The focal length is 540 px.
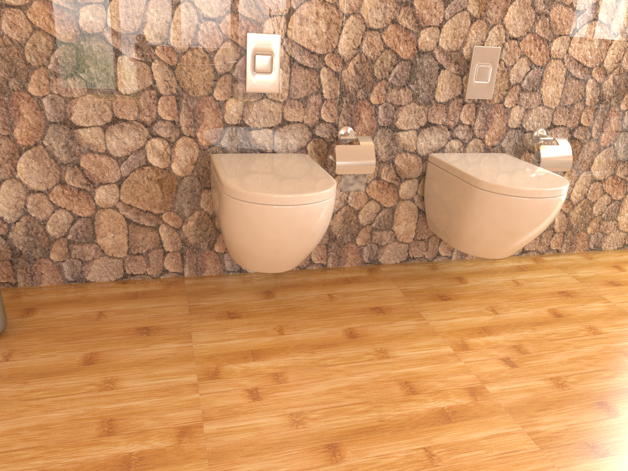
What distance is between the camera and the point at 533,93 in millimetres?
2258

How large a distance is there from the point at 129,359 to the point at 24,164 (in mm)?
765

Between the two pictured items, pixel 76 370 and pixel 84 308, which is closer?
pixel 76 370

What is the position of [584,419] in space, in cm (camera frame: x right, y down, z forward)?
(76, 52, 152)

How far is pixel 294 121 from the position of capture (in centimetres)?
203

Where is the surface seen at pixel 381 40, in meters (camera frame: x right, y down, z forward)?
(0.25, -0.72, 2.00)

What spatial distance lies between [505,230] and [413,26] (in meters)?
0.83

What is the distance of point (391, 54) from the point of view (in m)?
2.03

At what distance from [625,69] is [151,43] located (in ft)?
6.41

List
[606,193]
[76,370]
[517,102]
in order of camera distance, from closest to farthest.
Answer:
[76,370] < [517,102] < [606,193]

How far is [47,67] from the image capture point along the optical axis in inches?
68.7

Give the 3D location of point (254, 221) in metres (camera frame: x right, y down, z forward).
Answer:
(-0.18, -0.04, 1.63)

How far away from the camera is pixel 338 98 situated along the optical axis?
6.70ft

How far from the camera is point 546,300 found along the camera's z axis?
7.17ft

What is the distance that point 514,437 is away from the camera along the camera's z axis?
4.72 ft

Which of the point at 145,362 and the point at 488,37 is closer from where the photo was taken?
the point at 145,362

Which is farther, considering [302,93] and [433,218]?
[433,218]

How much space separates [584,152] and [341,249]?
46.8 inches

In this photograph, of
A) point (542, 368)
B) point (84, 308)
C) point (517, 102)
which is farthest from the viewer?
point (517, 102)

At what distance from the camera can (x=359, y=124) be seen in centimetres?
210

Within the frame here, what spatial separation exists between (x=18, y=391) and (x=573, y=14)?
236 cm

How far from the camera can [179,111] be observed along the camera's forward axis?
1.90 meters

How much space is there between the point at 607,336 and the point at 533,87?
40.6 inches
